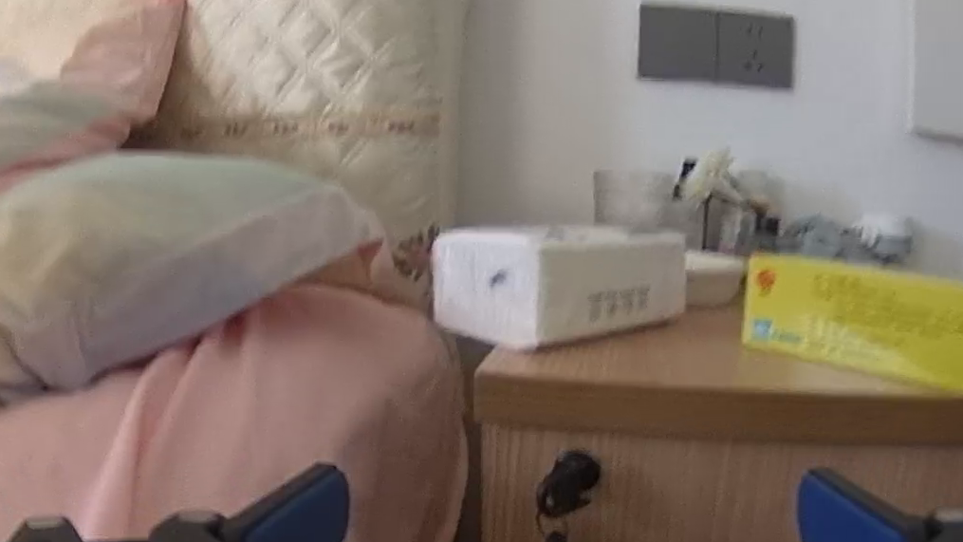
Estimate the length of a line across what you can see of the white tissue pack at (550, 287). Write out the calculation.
Actual span: about 15.8 cm
Endpoints: (432, 290), (686, 285)
Span in pixels = sqrt((686 - 432)^2 + (290 - 285)^2) = 254 px
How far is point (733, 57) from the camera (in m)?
0.72
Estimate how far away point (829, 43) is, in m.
0.71
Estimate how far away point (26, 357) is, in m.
0.26
